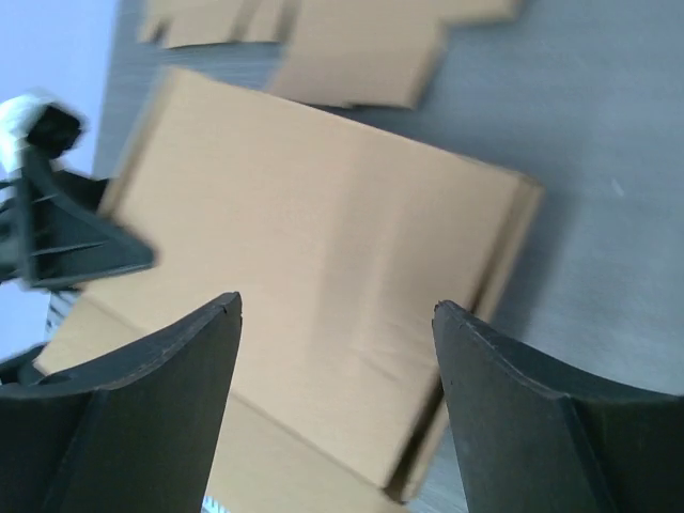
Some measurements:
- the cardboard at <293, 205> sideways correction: left: 2.9 centimeters
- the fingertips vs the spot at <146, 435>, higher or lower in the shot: higher
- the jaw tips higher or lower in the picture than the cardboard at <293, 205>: lower
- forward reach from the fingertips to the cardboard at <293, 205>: 10.8 centimeters
